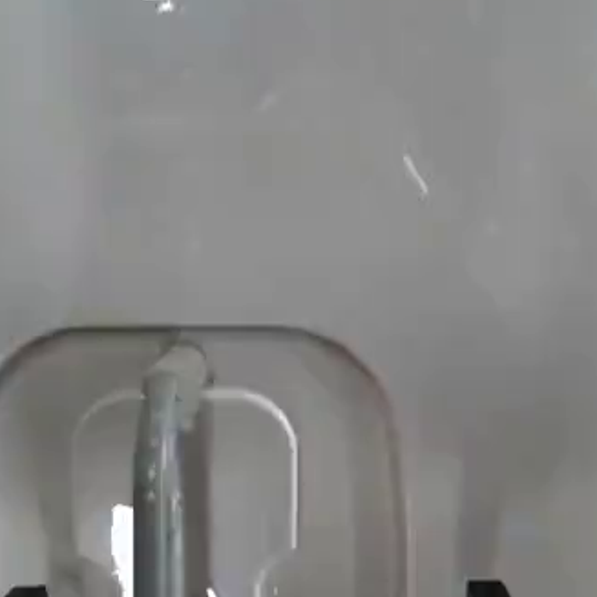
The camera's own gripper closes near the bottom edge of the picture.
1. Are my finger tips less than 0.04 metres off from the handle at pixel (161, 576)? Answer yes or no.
Yes
